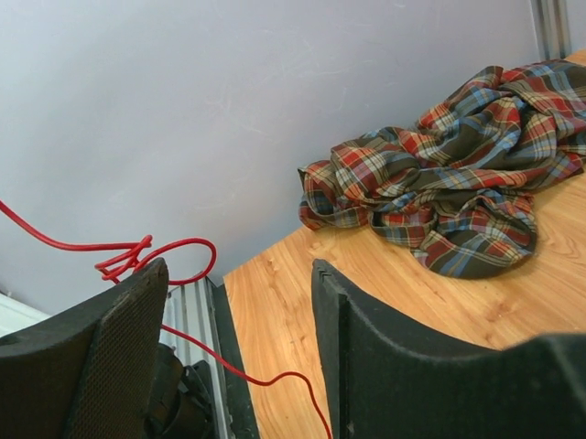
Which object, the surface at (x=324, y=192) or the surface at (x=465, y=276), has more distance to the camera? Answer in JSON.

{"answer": "surface at (x=324, y=192)"}

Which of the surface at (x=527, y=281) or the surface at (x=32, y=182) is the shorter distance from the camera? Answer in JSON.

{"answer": "surface at (x=527, y=281)"}

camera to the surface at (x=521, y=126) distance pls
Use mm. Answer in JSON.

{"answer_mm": 529}

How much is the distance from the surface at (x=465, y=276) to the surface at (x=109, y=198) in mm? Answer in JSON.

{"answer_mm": 522}

